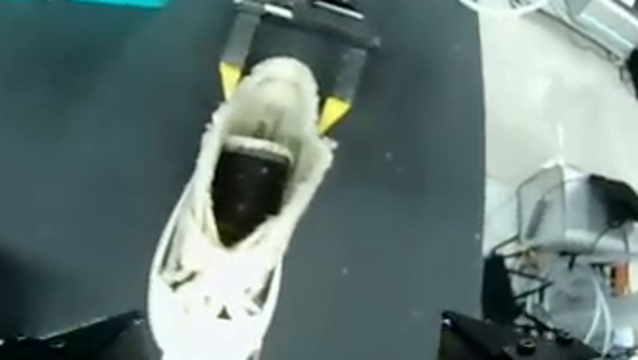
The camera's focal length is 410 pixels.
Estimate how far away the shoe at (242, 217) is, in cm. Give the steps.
Physical span: about 7.6 cm
Edges: (182, 195), (290, 236)
Span in pixels = sqrt((290 - 182)^2 + (236 - 195)^2) = 116 px
Distance = focal length * physical span / span in pixels = 410 * 7.6 / 116 = 26.9 cm
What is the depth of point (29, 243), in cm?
30.6
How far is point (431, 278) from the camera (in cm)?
35.3
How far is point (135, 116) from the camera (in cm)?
36.1
